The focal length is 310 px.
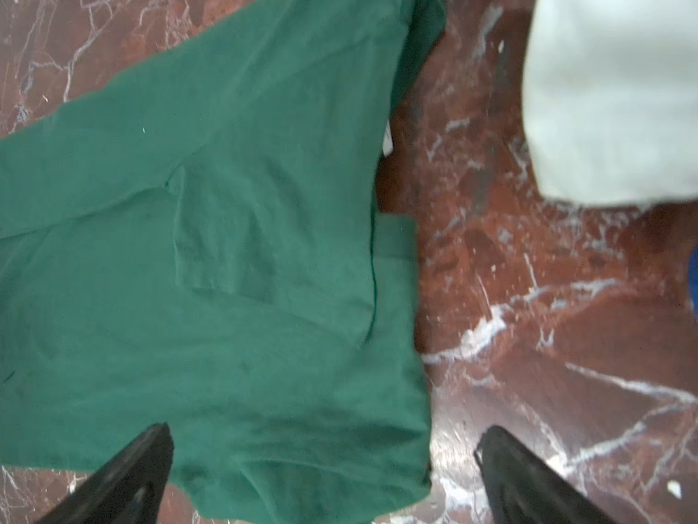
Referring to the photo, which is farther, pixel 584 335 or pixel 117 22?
pixel 117 22

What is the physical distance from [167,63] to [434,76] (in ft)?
0.805

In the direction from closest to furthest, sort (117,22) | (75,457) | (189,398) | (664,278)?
(664,278)
(189,398)
(117,22)
(75,457)

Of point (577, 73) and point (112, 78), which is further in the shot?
point (112, 78)

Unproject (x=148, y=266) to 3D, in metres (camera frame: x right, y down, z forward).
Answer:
(-0.196, 0.004, 0.288)

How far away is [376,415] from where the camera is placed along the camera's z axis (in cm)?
21.3

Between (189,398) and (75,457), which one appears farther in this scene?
(75,457)

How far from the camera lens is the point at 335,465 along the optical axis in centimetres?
20.6

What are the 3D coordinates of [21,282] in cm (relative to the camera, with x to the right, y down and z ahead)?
(-40.7, 2.3, 35.2)

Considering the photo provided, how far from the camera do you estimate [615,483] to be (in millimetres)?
191

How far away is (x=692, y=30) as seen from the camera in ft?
0.303

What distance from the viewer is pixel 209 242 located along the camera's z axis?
266mm

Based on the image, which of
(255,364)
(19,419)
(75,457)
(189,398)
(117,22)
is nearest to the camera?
(255,364)

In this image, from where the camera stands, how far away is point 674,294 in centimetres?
18.4

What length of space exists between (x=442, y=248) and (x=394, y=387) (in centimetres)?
9.2

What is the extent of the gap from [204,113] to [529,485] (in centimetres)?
30.9

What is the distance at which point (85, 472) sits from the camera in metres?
0.319

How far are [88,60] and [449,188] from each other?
398 millimetres

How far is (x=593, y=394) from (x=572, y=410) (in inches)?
0.55

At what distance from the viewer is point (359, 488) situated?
200 mm

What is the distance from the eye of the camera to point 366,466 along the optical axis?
0.658ft

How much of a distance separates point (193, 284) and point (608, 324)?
11.71 inches

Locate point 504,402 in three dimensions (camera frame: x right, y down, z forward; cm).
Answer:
(9.6, 8.2, 20.6)
